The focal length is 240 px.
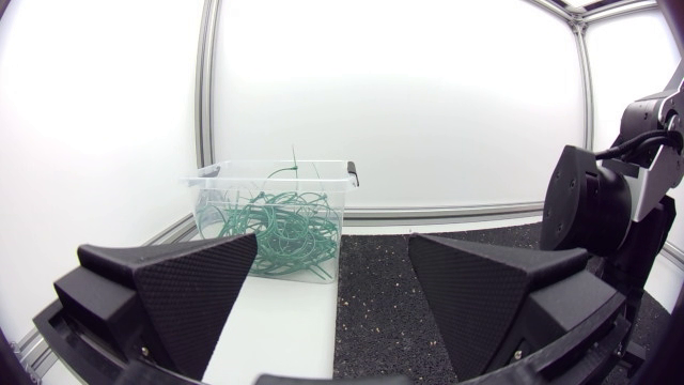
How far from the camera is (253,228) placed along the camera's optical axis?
34.5 centimetres

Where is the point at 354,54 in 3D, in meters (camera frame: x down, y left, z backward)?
(-0.305, -0.056, -0.559)

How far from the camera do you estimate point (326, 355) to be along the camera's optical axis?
8.57 inches

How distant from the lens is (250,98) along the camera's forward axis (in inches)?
23.36

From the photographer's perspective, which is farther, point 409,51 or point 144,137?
point 409,51

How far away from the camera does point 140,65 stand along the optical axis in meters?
0.334

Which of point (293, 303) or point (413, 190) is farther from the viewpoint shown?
point (413, 190)

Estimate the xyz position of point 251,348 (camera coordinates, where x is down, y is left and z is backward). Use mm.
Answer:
(204, 95, -221)

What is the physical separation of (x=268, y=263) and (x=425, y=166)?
459 mm

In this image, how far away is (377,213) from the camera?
59.9cm

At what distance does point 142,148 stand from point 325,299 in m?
0.444

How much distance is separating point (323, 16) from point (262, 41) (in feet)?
0.573

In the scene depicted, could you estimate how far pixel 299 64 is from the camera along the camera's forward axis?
22.46 inches

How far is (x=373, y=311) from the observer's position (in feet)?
0.917

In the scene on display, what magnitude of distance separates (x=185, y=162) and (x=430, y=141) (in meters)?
0.635

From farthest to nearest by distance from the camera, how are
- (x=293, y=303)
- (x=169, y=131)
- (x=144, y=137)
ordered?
(x=169, y=131)
(x=144, y=137)
(x=293, y=303)

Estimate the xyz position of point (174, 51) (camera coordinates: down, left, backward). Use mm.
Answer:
(-294, 377, -436)

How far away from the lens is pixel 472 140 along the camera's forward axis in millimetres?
589

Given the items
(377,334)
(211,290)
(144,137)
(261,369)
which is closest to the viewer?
(211,290)

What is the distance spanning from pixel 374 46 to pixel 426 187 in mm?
397

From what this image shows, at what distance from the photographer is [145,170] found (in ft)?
1.279

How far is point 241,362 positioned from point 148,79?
521 millimetres

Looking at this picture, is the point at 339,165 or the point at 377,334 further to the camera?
the point at 339,165
